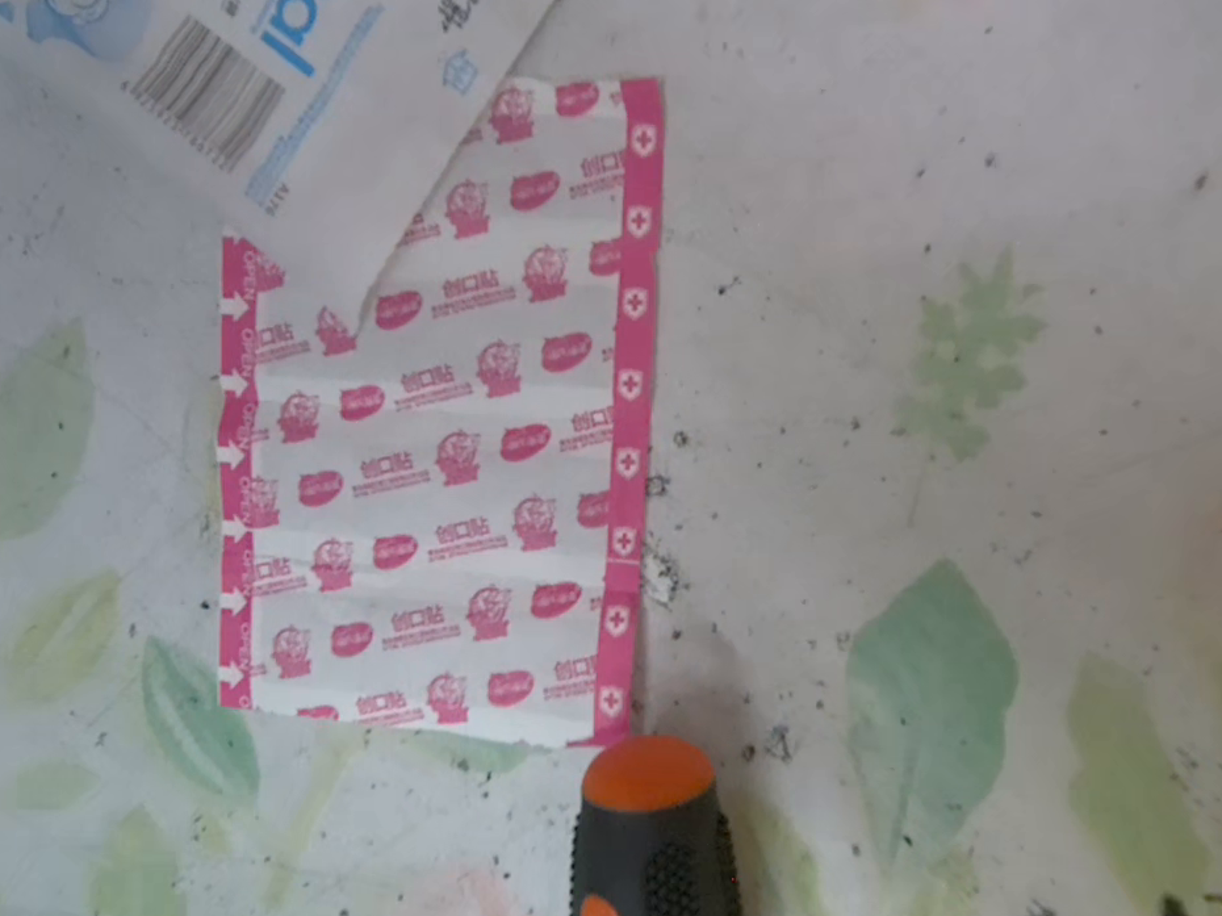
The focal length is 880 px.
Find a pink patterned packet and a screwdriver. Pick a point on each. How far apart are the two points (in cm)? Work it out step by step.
Pink patterned packet: pixel (430, 444), depth: about 16.9 cm
Screwdriver: pixel (657, 887), depth: about 14.0 cm
Offset across the image: about 8.1 cm
Depth offset = 16.9 - 14.0 = 2.9 cm
Distance = sqrt(offset across the image^2 + depth offset^2) = sqrt(8.1^2 + 2.9^2) = 8.6 cm
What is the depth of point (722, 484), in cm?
16.4
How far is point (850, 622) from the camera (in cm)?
16.2
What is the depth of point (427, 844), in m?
0.18
